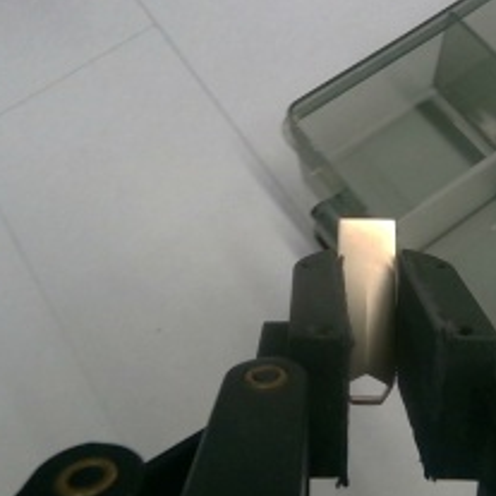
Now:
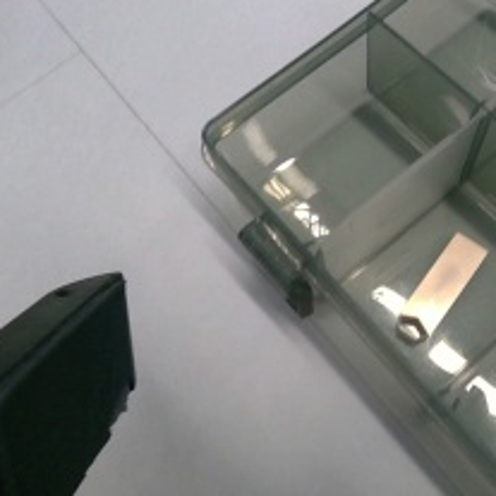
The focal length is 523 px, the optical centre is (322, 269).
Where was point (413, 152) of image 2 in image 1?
[472, 147]
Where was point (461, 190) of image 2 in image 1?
out of view
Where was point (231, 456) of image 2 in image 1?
hidden
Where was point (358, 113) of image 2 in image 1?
[420, 107]
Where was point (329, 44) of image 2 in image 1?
[409, 39]
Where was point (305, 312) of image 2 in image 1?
hidden
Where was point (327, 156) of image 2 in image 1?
[389, 145]
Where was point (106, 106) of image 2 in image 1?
[178, 80]
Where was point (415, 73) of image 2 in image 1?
[488, 73]
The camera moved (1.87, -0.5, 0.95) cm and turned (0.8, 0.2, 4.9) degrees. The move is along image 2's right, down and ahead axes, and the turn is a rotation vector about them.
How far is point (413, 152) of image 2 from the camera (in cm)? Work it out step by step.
In image 1: (472, 147)
Lens distortion: small
Corrected for the turn = (472, 147) rotated by (-0.8, -0.2, -4.9) degrees = (459, 143)
Shift in x = 459 − 413 = 46 px
Pixels from centre = 459 − 322 = 137 px
Depth = (focal length × move right − pixels from centre × move ahead) ÷ shift = (523 × 1.87 − 137 × 0.95) ÷ 46 = (978.01 − 130.15) ÷ 46 = 847.86 ÷ 46 = 18.4 cm
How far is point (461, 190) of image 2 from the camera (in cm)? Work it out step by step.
In image 1: out of view, so can't triangulate
Estimated depth ≈ 17.8 cm
